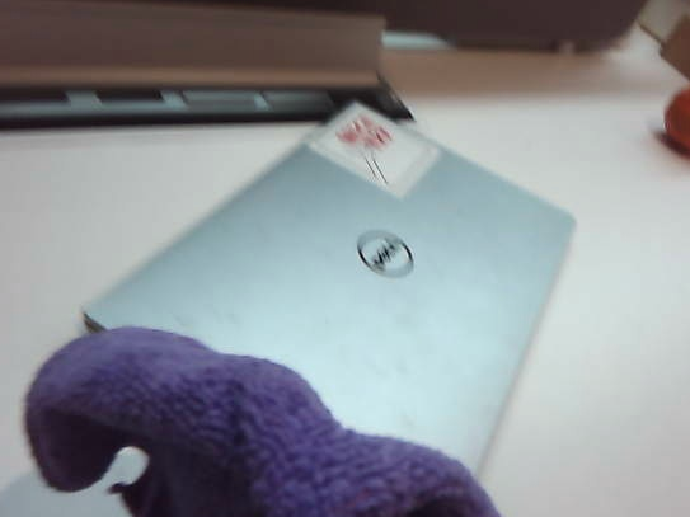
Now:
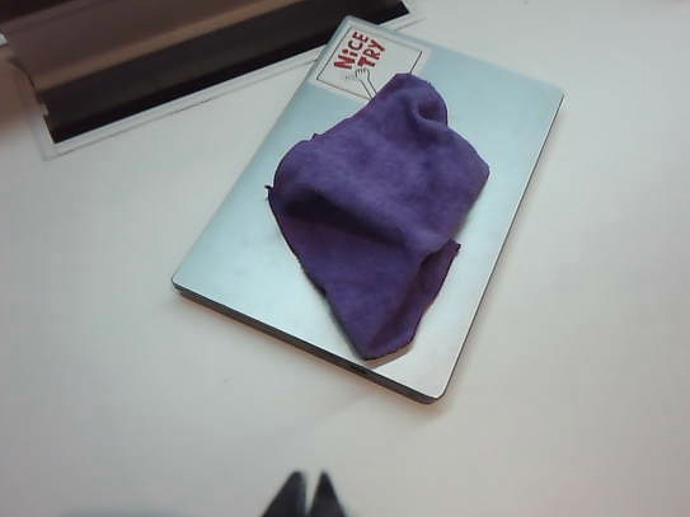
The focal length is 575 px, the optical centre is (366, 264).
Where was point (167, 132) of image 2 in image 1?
[124, 157]
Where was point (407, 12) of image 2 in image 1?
[411, 117]
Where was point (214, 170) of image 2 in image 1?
[172, 207]
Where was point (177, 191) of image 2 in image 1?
[118, 218]
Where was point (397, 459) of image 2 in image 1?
out of view
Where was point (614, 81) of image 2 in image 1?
[617, 227]
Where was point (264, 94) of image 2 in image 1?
[251, 150]
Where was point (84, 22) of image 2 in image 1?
[63, 26]
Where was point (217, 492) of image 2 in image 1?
out of view
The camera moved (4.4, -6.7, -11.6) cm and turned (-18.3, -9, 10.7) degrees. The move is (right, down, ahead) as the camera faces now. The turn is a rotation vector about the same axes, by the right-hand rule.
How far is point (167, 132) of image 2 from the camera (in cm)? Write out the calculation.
Same point in image 1: (124, 157)
Lens distortion: small
With the camera's turn undone = (124, 157) rotated by (18.3, 9, -10.7) degrees = (172, 5)
Parallax in y = 5 − 132 = -127 px
Pixels from centre = 5 − 264 = -259 px
Depth = (focal length × move down − pixels from centre × move ahead) ÷ parallax = (575 × (-6.7) − (-259) × (-11.6)) ÷ (-127) = (-3852.5 − 3004.4) ÷ (-127) = -6856.9 ÷ (-127) = 54.0 cm
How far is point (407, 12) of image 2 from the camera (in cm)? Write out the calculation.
Same point in image 1: (411, 117)
Lens distortion: small
With the camera's turn undone = (411, 117) rotated by (18.3, 9, -10.7) degrees = (465, -127)
Parallax in y = -127 − 12 = -139 px
Pixels from centre = -127 − 264 = -391 px
Depth = (focal length × move down − pixels from centre × move ahead) ÷ parallax = (575 × (-6.7) − (-391) × (-11.6)) ÷ (-139) = (-3852.5 − 4535.6) ÷ (-139) = -8388.1 ÷ (-139) = 60.3 cm
